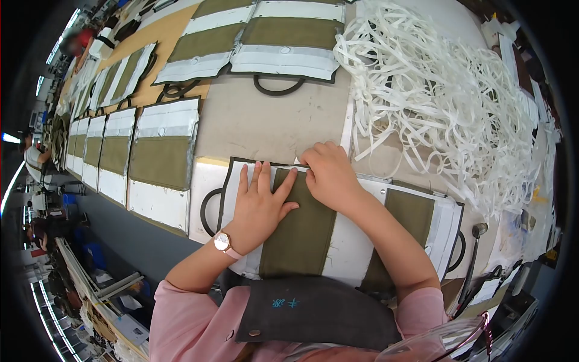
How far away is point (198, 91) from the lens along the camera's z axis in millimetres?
374

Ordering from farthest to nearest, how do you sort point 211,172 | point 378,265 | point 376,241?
point 211,172, point 378,265, point 376,241

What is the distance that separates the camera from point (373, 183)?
31.8cm

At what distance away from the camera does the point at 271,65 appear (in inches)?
13.35

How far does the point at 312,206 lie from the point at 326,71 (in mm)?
272

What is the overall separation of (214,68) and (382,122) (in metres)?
0.388

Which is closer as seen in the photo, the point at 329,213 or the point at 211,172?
the point at 329,213

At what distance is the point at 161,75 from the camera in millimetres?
366

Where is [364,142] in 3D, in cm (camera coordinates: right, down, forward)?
(15.2, -8.2, 32.6)

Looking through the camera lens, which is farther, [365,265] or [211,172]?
[211,172]

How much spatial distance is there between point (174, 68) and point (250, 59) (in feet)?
0.760

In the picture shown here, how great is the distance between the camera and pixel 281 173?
1.125 ft

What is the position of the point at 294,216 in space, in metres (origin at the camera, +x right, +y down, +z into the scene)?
(0.018, 0.056, 0.337)

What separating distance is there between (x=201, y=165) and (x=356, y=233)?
0.343 meters

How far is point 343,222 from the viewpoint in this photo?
1.064 feet

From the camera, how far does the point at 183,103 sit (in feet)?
1.196

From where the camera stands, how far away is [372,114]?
0.301m

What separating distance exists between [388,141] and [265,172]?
0.805ft

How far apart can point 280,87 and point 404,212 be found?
1.157 feet

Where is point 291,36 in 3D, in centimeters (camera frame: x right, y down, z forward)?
(1.6, -35.0, 33.2)

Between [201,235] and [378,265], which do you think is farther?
[201,235]

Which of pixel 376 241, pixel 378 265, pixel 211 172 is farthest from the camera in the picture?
pixel 211 172

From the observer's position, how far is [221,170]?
366 millimetres
